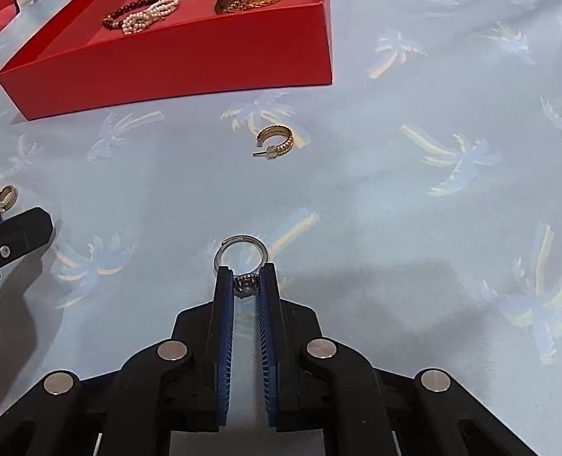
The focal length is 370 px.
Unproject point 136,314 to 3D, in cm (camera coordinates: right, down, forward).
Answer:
(-5.6, 3.5, 13.4)

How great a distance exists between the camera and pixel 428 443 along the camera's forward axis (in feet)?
0.18

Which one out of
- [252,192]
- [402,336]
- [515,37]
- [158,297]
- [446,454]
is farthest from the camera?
[515,37]

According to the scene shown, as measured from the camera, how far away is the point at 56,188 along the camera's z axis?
0.606 ft

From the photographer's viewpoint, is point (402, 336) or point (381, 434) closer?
point (381, 434)

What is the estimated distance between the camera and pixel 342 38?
218mm

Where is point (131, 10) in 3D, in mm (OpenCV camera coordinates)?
(-157, -230, 320)

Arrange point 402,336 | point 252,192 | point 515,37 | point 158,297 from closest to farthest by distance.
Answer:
point 402,336, point 158,297, point 252,192, point 515,37

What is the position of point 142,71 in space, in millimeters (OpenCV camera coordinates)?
(-81, -91, 192)

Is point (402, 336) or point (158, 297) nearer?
point (402, 336)

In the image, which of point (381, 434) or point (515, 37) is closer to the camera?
point (381, 434)

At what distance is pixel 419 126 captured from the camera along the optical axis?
0.17 meters

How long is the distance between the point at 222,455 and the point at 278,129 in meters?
0.14

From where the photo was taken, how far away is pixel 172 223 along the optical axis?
15.6cm

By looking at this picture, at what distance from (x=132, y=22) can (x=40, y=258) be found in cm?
22.7

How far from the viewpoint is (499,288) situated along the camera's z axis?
11.5 centimetres

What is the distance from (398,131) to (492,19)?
0.16m

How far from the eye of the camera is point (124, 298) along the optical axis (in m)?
0.14

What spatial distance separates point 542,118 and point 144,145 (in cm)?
22.0

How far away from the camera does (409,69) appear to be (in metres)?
0.19

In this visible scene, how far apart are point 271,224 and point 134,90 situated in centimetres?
13.4

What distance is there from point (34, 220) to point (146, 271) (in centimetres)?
6.0

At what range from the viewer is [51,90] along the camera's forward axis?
0.21 meters
